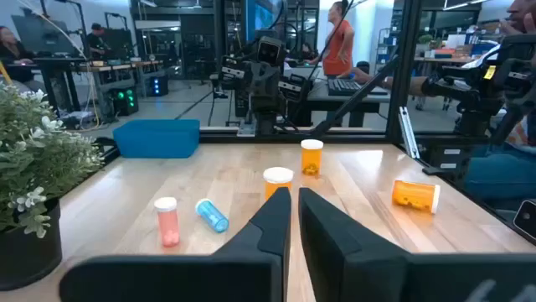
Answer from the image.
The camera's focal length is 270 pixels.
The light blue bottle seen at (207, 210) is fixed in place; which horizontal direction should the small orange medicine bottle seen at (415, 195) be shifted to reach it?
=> left
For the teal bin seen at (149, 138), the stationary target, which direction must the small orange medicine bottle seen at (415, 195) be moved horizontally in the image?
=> left
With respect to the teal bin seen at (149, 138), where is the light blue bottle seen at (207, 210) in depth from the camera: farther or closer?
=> closer
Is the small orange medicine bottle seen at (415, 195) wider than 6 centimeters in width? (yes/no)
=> no
